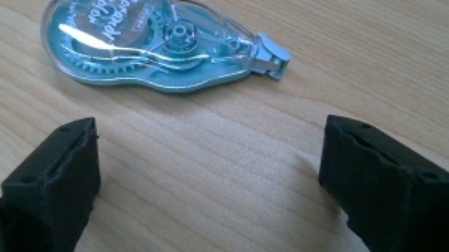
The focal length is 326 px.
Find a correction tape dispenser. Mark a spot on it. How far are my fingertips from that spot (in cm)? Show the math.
Where the fingertips would meet: pixel (207, 132), depth ≈ 11.2 cm
Correction tape dispenser: pixel (157, 39), depth ≈ 11.8 cm
Forward = object depth − fingertip depth = 11.8 − 11.2 = 0.6 cm
Right of the fingertips ≈ -1.8 cm
Down from the fingertips ≈ -3.3 cm
Straight-line distance = √(forward² + right² + down²) = √(0.6² + (-1.8)² + (-3.3)²) = 3.8 cm
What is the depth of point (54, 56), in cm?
12.0
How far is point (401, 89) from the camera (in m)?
0.123
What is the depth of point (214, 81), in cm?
11.8
